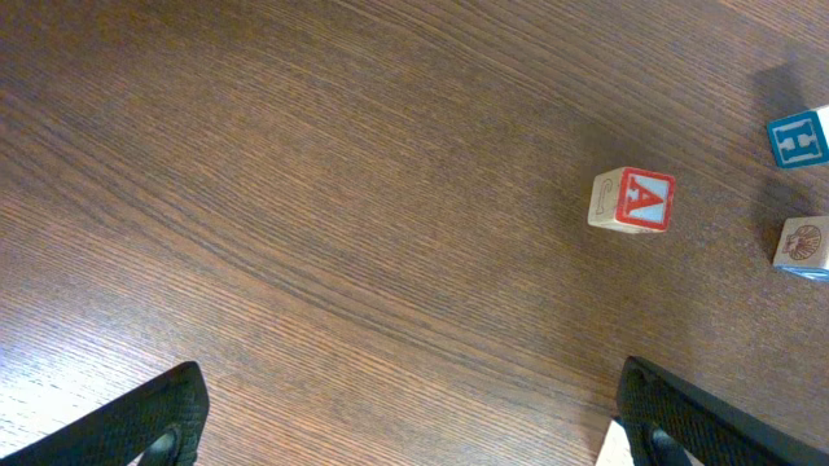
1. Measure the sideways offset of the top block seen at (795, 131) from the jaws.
8.7 inches right
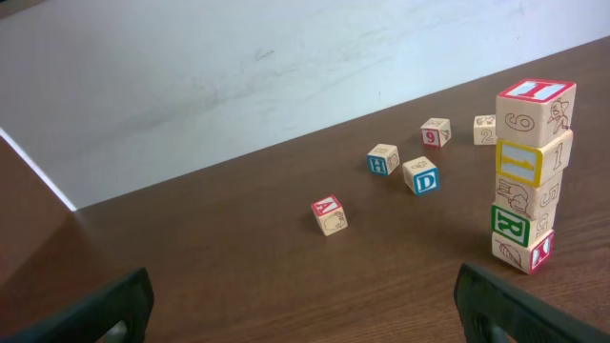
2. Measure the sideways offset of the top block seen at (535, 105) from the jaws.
5.3 inches right
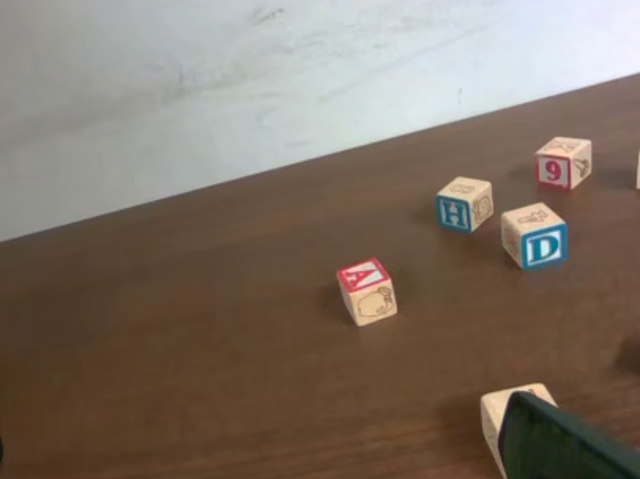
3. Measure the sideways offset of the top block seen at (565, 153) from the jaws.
9.7 inches right
